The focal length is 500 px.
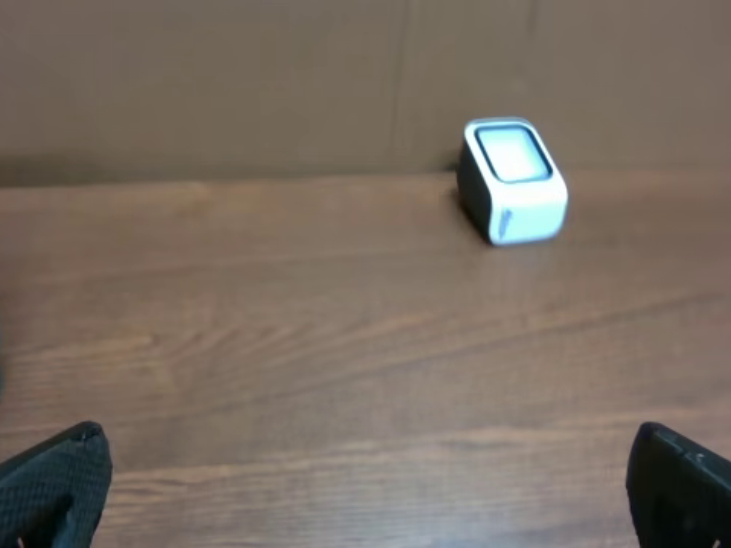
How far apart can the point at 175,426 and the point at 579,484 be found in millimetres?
283

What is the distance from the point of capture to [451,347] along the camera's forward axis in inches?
16.59

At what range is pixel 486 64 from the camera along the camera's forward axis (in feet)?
1.880

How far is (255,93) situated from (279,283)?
0.754ft

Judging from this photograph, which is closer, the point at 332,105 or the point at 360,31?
the point at 360,31

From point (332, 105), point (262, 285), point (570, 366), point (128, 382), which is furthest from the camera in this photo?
point (332, 105)

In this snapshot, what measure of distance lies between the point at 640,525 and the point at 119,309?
43.3 cm

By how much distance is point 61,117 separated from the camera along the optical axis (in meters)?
0.533

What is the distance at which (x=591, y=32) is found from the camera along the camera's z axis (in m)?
0.569

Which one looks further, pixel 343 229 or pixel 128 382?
pixel 343 229

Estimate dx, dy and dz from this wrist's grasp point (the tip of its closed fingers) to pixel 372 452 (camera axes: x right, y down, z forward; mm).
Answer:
(7, 91, 249)

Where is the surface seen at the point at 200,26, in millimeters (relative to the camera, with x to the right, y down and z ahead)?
(-168, -251, 498)

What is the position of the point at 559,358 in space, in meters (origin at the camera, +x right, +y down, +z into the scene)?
(0.165, 0.072, 0.421)

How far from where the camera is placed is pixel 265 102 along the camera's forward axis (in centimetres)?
55.9

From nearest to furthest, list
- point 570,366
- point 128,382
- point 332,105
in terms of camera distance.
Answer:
point 128,382
point 570,366
point 332,105

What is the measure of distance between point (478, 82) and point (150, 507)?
1.763ft

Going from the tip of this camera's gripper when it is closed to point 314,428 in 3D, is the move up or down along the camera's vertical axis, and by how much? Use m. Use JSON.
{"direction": "down", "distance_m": 0.077}

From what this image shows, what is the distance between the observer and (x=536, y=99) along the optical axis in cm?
61.2

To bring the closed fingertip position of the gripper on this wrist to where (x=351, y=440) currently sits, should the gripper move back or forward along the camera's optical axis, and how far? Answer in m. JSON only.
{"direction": "forward", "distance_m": 0.255}

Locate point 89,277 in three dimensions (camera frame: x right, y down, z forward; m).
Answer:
(-0.258, 0.004, 0.456)

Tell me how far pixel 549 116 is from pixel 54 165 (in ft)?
1.977

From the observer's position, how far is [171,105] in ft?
1.785

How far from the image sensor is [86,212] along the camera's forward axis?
530 mm

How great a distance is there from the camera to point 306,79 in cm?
55.0

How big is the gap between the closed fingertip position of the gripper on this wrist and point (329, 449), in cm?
26.5

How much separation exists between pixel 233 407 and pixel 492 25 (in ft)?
1.567

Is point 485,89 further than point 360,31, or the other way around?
point 485,89
